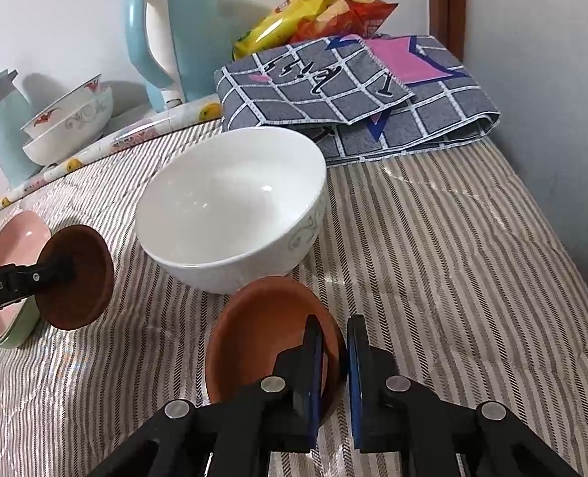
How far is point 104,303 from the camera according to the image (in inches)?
6.51

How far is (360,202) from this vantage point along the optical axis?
0.751ft

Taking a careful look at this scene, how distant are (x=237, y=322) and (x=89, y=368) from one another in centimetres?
15.5

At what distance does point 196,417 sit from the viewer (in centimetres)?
6.7

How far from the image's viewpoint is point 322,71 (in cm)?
29.2

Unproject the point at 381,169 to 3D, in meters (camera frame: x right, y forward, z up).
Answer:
(0.073, 0.250, 0.059)

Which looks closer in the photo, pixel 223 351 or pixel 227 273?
pixel 223 351

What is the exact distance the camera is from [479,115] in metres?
0.217

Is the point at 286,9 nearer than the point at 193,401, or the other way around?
the point at 193,401

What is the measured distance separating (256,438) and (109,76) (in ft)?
2.136

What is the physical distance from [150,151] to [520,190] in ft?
1.347

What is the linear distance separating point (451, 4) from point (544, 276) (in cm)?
48.9

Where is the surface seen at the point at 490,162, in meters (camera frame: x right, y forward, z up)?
(0.177, 0.235, 0.072)

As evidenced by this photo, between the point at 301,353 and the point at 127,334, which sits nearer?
the point at 301,353

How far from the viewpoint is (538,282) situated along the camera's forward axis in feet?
0.512

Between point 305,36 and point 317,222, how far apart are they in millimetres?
306

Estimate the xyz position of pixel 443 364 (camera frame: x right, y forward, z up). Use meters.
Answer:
(0.079, 0.142, -0.069)

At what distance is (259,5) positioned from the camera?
414mm

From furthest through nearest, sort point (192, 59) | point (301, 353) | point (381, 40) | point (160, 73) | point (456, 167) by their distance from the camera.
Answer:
point (192, 59), point (160, 73), point (381, 40), point (456, 167), point (301, 353)

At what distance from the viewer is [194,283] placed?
0.159 m

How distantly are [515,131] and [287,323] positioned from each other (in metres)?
0.437

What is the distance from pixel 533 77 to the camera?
0.269 metres

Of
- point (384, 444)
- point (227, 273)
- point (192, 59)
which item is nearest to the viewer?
point (384, 444)
